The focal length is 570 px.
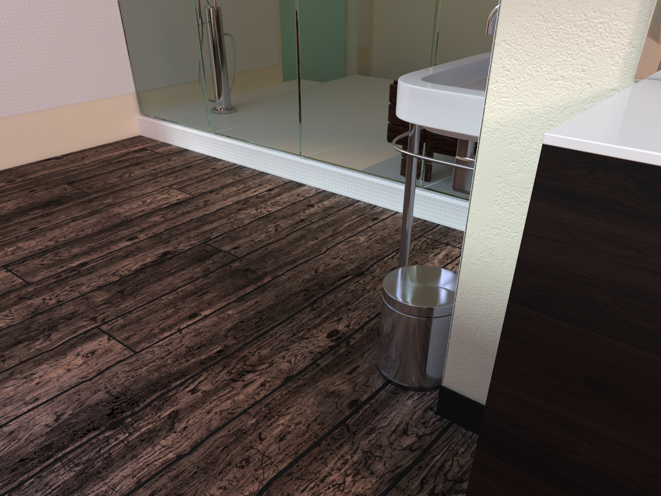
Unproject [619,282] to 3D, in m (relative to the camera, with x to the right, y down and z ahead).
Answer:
(0.31, 0.01, 0.61)

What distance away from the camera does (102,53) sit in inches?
129

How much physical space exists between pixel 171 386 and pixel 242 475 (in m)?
0.37

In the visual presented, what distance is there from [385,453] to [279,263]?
38.1 inches

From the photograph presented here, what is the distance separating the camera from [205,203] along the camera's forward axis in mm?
2653

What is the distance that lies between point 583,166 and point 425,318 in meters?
0.84

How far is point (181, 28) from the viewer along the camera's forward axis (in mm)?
3001

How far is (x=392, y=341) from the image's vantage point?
148cm

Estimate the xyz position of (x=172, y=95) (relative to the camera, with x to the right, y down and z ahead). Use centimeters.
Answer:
(-91, -101, 329)

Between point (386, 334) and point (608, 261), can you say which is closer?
point (608, 261)

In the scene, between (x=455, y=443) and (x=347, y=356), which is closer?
(x=455, y=443)

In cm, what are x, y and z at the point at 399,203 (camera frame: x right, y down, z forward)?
(30, -30, 253)

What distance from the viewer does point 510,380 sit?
2.52 feet

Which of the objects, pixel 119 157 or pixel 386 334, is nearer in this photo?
pixel 386 334

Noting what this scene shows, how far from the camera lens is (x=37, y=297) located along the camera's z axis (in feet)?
6.37

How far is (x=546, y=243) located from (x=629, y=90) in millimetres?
287

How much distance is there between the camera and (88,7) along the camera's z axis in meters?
3.14

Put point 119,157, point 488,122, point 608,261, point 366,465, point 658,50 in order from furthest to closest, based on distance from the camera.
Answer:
point 119,157
point 366,465
point 488,122
point 658,50
point 608,261

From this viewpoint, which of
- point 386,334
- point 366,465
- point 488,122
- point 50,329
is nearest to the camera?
point 488,122

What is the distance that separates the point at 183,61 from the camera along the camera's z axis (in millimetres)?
3099

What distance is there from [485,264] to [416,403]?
0.50 meters

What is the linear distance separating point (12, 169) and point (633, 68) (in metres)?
3.11

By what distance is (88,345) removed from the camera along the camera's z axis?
171cm
